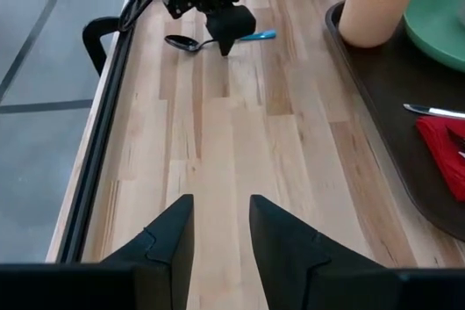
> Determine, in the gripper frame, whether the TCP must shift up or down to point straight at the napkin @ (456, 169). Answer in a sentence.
For pointing at the napkin @ (456, 169), the required vertical shift in gripper coordinates is down.
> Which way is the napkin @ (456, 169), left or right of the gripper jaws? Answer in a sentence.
To line up with the napkin @ (456, 169), the gripper must shift right.
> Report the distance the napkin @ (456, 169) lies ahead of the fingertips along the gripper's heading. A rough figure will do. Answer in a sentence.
The along-axis distance from the fingertips to the napkin @ (456, 169) works out to 20 centimetres.
